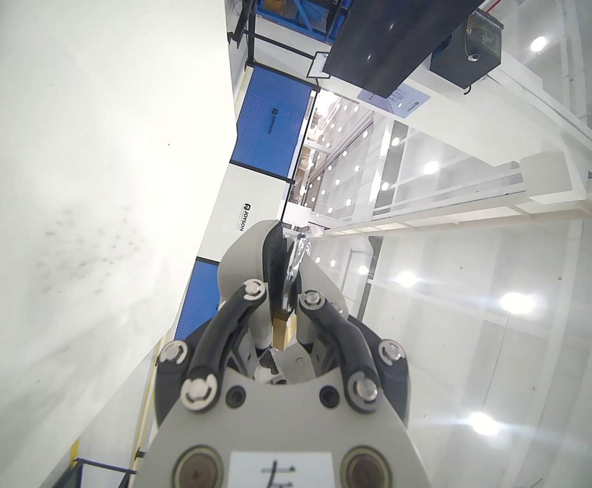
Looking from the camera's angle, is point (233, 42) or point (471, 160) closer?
point (233, 42)

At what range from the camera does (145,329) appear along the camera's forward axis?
0.396m

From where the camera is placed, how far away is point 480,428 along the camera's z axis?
12.377ft

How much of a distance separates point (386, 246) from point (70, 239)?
6.808 meters

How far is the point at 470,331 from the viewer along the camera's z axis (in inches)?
168.10

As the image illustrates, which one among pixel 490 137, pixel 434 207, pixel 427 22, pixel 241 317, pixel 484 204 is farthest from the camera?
pixel 434 207

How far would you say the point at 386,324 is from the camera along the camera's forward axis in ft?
18.736

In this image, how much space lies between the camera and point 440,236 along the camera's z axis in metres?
5.229

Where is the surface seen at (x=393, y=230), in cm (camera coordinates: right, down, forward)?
(296.3, -38.2, 619.8)

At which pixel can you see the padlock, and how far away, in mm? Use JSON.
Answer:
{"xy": [283, 331], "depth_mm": 117}

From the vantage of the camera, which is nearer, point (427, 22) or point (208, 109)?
point (208, 109)

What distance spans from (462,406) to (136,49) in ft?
20.483

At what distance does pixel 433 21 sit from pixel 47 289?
2.541 m

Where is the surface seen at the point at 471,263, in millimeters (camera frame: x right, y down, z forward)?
(3899, 412, 4565)

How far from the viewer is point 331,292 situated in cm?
10.2

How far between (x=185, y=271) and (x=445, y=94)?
3818mm

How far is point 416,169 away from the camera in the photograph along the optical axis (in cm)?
535.5

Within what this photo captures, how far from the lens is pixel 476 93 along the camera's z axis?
2800 mm
